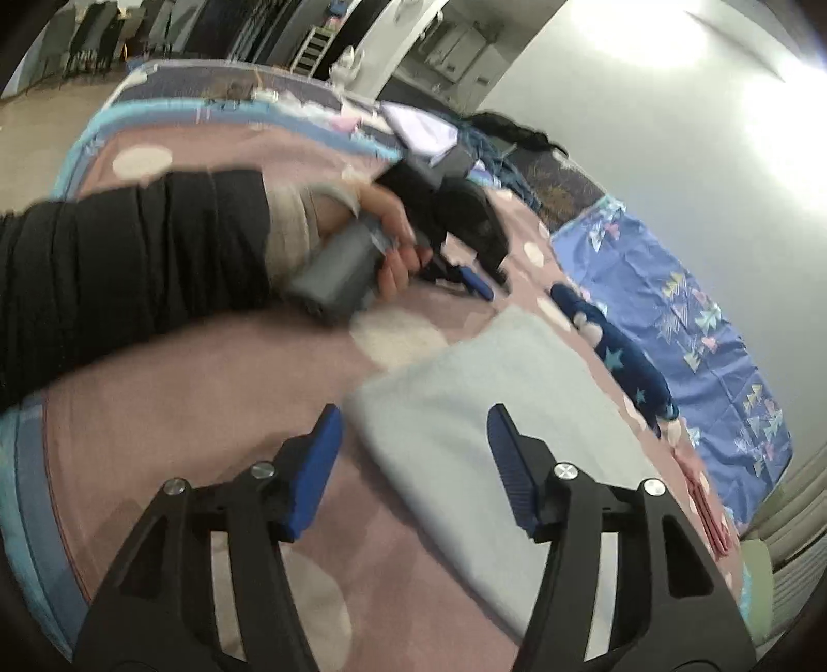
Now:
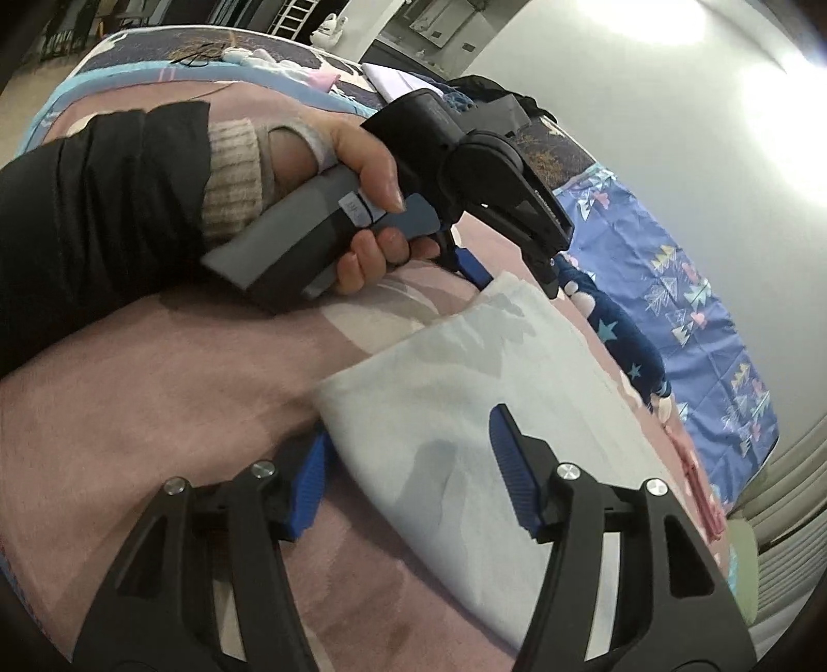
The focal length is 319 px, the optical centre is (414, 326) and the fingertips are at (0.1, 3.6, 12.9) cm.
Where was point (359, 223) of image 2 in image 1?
[386, 253]
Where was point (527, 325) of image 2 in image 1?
[532, 352]
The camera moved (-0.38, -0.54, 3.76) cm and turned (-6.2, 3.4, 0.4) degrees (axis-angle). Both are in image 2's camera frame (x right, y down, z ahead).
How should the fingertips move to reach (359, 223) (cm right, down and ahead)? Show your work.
Same point in image 1: (386, 253)
Lens distortion: small
With the camera's turn undone = (386, 253) rotated by (6.2, -3.4, -0.4) degrees = (365, 215)
Disparity in y = 215 - 223 = -8 px, too small to triangulate
Depth ≈ 13.7 cm
Right of the camera ≈ -2.5 cm
Down from the camera ≈ -4.6 cm
Offset = (right, down, depth) - fingertips = (-2.5, -4.6, 13.7) - (0.1, 3.6, 12.9) = (-2.6, -8.2, 0.8) cm
Between the fingers? no
